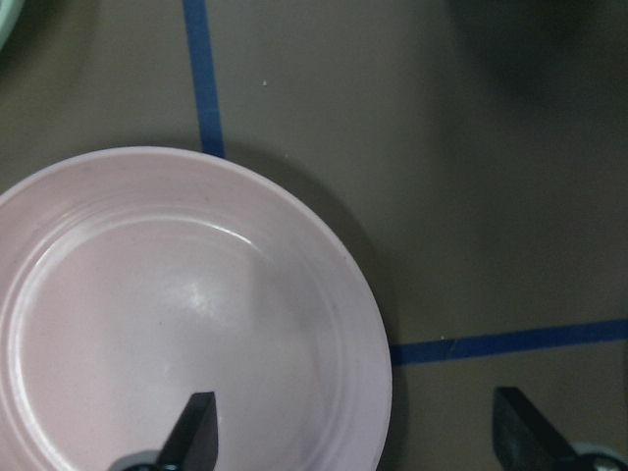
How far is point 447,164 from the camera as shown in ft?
0.66

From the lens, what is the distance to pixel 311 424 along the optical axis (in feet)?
0.69

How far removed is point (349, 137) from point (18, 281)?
0.545 ft

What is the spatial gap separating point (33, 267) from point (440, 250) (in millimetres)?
187

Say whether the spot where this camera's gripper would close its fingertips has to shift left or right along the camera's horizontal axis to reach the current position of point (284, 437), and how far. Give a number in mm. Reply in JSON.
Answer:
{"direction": "left", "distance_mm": 28}

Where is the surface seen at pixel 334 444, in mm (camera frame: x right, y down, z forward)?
(7, 97, 209)

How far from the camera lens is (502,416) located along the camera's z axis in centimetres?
13.8

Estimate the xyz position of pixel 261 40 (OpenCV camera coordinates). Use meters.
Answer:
(-0.025, -0.084, 0.197)

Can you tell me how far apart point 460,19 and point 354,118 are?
62 mm

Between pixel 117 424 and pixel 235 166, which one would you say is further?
pixel 117 424

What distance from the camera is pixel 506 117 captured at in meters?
0.20

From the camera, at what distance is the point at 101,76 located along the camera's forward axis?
0.20 m

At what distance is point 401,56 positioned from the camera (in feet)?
0.65

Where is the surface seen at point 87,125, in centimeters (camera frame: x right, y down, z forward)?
(-10.3, -4.9, 20.3)

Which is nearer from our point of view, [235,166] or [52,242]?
[235,166]

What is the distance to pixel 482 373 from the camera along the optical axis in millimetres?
208

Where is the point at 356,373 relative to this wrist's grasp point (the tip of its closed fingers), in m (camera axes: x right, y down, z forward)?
(0.005, 0.004, 0.042)

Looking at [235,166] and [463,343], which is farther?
[463,343]

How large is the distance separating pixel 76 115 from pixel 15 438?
6.02 inches

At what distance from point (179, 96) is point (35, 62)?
0.07 meters

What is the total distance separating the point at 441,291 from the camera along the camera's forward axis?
206 millimetres

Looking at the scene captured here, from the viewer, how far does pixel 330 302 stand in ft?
0.66

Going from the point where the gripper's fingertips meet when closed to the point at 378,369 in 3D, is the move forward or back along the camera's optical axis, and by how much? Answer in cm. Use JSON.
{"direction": "forward", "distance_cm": 3.9}

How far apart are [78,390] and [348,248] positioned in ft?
0.48

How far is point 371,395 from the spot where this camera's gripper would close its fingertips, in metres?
0.04
